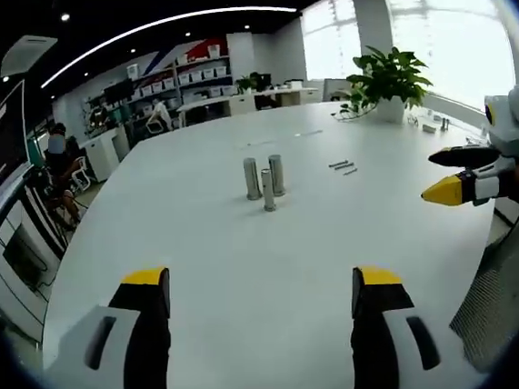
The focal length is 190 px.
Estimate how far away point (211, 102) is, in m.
3.06
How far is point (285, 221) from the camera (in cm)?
26.0
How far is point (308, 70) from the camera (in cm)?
376.7
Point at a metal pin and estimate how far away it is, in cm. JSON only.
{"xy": [275, 164], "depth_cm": 28.7}
